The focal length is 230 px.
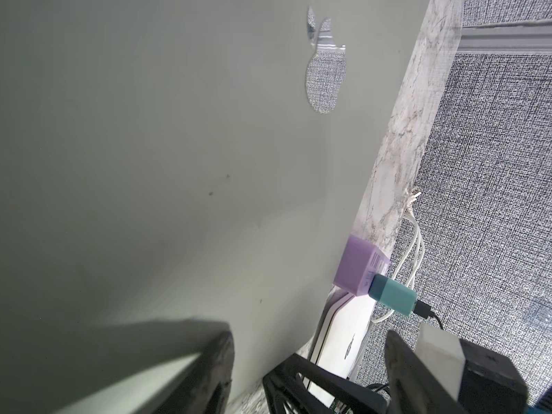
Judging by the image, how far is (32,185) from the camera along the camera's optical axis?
0.042 metres

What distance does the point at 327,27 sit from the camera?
0.278 feet

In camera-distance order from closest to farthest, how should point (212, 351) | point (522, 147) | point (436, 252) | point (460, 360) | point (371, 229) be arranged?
point (212, 351)
point (460, 360)
point (371, 229)
point (522, 147)
point (436, 252)

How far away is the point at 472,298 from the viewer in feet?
1.707

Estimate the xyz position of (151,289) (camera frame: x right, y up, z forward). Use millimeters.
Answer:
(-32, -20, 65)

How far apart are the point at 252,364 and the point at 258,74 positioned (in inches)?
5.01

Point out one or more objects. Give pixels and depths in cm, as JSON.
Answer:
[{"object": "teal adapter", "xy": [393, 295], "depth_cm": 23.2}]

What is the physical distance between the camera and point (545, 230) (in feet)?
1.400

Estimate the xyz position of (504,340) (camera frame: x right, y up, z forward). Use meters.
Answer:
(0.546, -0.299, 0.489)

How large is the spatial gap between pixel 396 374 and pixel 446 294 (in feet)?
2.123

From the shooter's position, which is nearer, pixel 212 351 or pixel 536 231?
pixel 212 351

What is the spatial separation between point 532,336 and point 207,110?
2.557ft

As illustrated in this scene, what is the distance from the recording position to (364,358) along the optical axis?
0.699m

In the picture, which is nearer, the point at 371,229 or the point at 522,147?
the point at 371,229

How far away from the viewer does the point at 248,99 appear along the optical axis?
0.069 meters

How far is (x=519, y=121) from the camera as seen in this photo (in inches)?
17.10

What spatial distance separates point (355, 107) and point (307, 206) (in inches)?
2.22

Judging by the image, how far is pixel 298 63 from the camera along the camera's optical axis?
7.9 centimetres
